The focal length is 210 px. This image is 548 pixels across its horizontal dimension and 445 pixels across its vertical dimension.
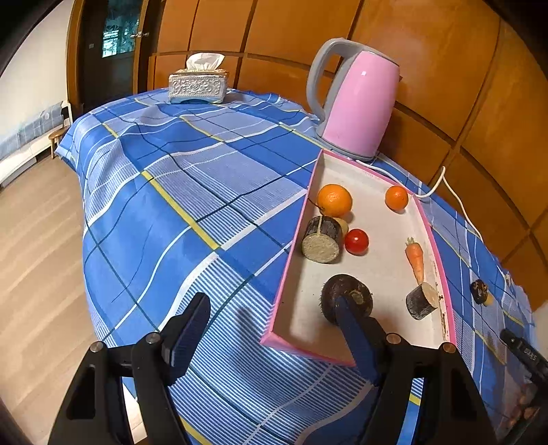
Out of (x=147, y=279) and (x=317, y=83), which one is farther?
(x=317, y=83)

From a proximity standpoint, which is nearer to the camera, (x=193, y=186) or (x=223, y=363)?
(x=223, y=363)

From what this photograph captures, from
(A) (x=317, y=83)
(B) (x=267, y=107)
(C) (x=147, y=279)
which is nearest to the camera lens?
(C) (x=147, y=279)

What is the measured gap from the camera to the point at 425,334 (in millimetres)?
162

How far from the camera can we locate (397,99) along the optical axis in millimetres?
391

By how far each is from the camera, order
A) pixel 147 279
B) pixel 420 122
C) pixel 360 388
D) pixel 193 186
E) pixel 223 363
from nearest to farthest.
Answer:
1. pixel 360 388
2. pixel 223 363
3. pixel 147 279
4. pixel 193 186
5. pixel 420 122

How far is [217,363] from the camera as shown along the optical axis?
0.157m

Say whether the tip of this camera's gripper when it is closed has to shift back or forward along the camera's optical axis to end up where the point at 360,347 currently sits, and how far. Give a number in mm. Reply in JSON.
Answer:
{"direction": "back", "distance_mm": 55}

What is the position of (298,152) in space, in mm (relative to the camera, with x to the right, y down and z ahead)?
(47, -154, 355)

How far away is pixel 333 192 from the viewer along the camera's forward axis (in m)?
0.219

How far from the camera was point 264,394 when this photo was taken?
0.147 metres

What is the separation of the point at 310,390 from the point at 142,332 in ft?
0.544

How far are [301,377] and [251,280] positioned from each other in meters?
0.089

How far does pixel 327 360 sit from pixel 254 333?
60 millimetres

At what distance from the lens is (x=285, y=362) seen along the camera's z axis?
141 mm

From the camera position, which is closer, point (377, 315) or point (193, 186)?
point (377, 315)

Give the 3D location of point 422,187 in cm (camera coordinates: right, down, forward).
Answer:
(38.7, -13.2, 42.9)

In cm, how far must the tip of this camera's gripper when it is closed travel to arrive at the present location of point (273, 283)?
4.1

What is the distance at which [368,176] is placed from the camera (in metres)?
0.316

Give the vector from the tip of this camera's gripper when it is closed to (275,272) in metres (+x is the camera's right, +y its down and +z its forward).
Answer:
(0.003, -0.006, 0.048)

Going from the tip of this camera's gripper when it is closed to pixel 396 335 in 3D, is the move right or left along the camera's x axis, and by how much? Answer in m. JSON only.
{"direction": "right", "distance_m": 0.054}

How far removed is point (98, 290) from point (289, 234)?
23.0 centimetres

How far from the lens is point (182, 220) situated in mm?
195

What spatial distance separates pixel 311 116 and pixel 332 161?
280 mm

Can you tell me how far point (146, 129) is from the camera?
0.317 metres

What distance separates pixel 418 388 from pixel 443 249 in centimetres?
26.0

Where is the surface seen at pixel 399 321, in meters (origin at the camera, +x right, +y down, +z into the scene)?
(0.127, 0.083, 0.169)
